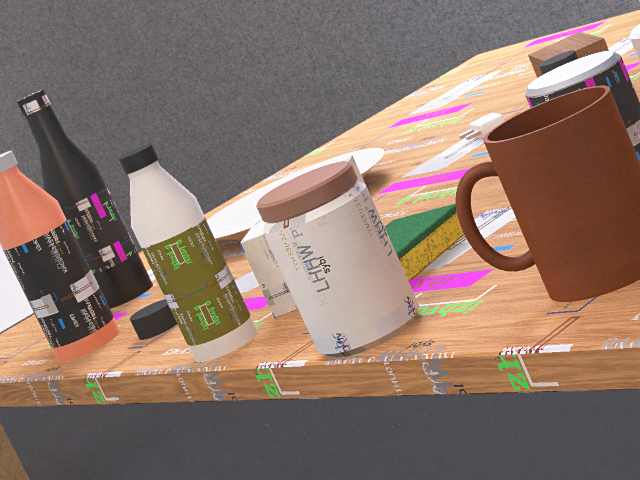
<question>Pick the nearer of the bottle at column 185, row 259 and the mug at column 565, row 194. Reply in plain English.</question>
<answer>Comparing how far the bottle at column 185, row 259 and the mug at column 565, row 194 are from the camera, the nearer is the mug.</answer>
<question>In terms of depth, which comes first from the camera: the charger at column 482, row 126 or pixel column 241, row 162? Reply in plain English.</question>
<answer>Between the charger at column 482, row 126 and pixel column 241, row 162, the one that comes first in depth is the charger at column 482, row 126.</answer>
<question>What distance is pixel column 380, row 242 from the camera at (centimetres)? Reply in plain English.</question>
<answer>The distance between the lens and pixel column 380, row 242 is 113cm.</answer>
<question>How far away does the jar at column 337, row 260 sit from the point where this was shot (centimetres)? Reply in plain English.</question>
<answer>The camera sees the jar at column 337, row 260 at a depth of 112cm.</answer>
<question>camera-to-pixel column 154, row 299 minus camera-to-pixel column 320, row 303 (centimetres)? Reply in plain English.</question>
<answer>The distance from the camera to pixel column 154, row 299 minus the distance to pixel column 320, row 303 comes out to 50cm.</answer>
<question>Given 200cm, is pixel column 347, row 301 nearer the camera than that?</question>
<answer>yes</answer>
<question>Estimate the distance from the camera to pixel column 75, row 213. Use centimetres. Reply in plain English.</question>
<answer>The distance from the camera to pixel column 75, row 213 is 165cm.</answer>
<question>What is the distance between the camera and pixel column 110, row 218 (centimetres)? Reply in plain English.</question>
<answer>The camera depth at pixel column 110, row 218 is 167cm.</answer>
